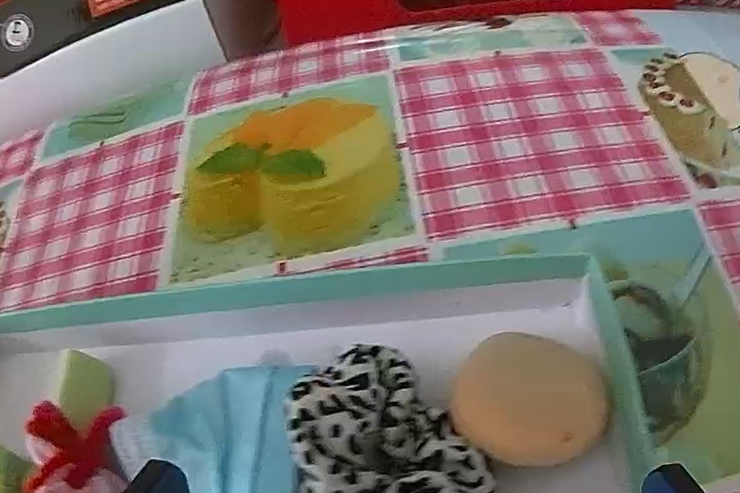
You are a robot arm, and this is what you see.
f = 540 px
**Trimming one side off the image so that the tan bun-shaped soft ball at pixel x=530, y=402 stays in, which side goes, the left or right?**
Left.

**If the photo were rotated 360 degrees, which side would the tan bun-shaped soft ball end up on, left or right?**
Right.

